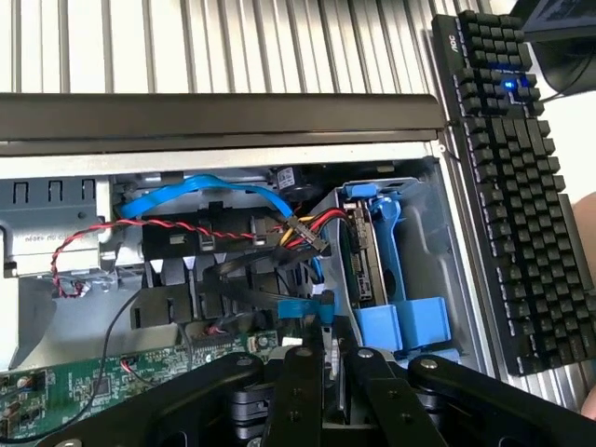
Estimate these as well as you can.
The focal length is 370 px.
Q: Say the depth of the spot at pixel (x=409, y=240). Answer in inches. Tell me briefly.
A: That's 10.8 in.
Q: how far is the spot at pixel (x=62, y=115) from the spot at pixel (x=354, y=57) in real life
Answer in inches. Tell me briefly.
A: My estimate is 14.1 in.
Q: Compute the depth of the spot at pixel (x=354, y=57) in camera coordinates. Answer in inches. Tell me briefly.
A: 17.5 in or so.
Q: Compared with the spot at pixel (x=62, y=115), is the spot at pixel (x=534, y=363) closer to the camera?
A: No
